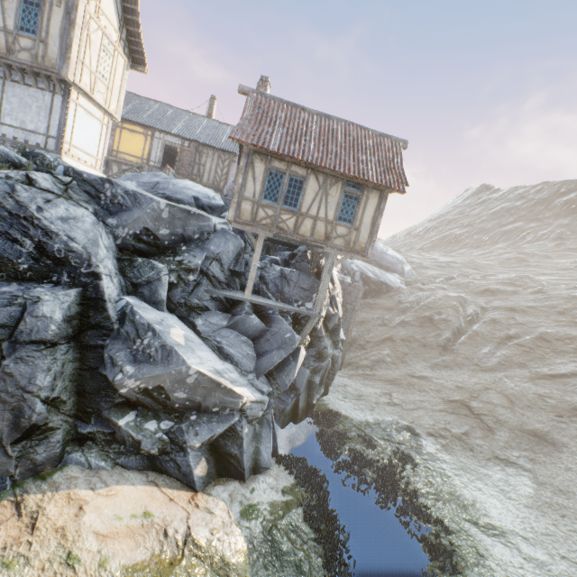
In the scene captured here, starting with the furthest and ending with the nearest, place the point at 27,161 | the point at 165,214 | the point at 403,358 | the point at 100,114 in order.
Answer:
1. the point at 403,358
2. the point at 100,114
3. the point at 165,214
4. the point at 27,161

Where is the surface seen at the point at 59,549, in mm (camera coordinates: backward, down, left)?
(-6062, 5485, 4822)

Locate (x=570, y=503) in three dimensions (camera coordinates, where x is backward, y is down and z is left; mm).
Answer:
(-12820, 9555, -12520)

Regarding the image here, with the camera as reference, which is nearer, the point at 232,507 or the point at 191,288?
the point at 232,507

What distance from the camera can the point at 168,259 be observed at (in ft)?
37.2

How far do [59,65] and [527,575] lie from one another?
2540 cm

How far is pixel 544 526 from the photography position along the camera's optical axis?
11719 millimetres

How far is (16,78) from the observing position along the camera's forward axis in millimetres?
12070

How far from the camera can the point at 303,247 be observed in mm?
17266

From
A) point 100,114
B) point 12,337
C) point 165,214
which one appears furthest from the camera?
point 100,114

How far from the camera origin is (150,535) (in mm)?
7117

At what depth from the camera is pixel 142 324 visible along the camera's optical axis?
8758mm

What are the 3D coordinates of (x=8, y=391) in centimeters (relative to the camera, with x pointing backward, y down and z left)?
(-655, 234, 635)

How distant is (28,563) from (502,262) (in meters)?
72.2

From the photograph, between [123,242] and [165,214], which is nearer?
[123,242]

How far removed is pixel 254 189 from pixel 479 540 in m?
16.0

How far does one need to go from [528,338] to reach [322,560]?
27.9 m

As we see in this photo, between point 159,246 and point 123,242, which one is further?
point 159,246

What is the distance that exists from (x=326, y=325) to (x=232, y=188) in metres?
9.19

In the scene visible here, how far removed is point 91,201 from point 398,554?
15.5 m

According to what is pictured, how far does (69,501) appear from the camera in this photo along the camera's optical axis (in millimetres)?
6984

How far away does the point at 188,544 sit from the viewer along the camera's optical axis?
731cm

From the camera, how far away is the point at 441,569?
9.45m
